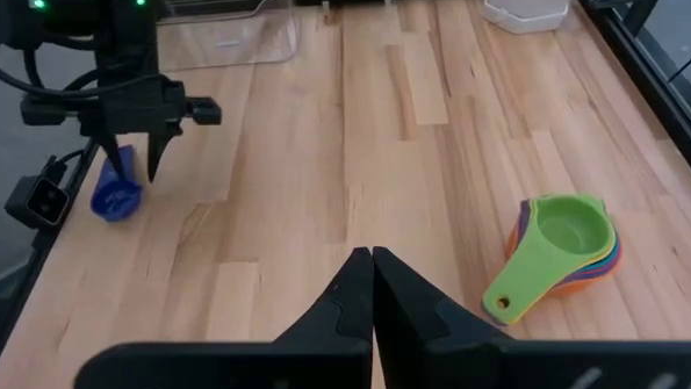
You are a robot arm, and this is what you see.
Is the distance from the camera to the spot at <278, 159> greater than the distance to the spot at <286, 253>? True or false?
True.
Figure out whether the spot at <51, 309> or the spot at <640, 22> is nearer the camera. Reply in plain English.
Closer: the spot at <51, 309>
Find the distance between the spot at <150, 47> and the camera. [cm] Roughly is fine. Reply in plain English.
About 35cm from the camera.
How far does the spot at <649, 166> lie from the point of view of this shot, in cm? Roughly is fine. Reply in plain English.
The camera is 43cm from the spot at <649, 166>.
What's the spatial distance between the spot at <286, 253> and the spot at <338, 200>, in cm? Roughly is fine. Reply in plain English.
I'd say 8cm.
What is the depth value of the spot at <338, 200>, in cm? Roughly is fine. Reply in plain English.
It's about 43cm away.
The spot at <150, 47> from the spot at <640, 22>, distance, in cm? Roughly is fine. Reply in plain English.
Straight line: 68cm.
